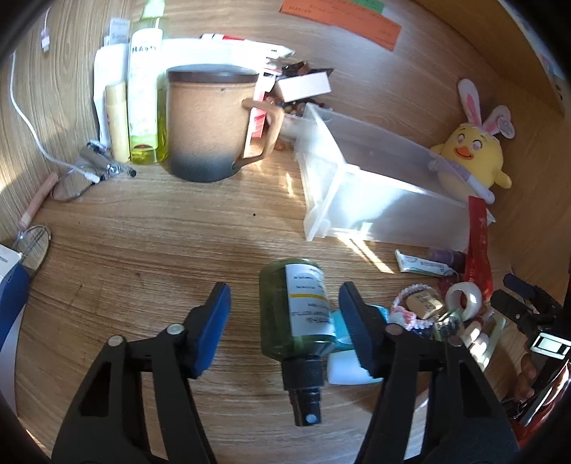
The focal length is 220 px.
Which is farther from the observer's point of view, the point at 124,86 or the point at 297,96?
the point at 297,96

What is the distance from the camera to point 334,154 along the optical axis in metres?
0.15

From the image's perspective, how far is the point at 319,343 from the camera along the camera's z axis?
3.55 inches

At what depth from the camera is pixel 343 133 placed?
27.4 cm

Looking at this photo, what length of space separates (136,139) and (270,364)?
0.25 metres

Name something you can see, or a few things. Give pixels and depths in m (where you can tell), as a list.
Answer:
- green spray bottle [294, 314]: 0.098 m
- clear plastic bin [360, 186]
- brown mug [209, 121]: 0.160 m
- toothpaste tube [423, 266]: 0.190 m

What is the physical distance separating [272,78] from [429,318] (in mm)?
324

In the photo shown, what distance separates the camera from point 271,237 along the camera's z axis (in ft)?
0.61

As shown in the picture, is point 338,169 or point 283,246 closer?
point 338,169

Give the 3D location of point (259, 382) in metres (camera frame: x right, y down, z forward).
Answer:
(-0.015, 0.089, 0.107)

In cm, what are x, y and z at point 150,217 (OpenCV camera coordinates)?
(-12.0, -1.2, 16.7)

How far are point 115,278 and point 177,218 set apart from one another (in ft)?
0.25

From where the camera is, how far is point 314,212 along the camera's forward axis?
17.7cm

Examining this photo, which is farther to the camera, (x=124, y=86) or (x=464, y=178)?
(x=464, y=178)

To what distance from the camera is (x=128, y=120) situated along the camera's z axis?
0.564ft

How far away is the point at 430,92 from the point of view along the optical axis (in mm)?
314

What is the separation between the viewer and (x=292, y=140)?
301mm

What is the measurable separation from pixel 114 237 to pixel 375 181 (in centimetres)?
21.4
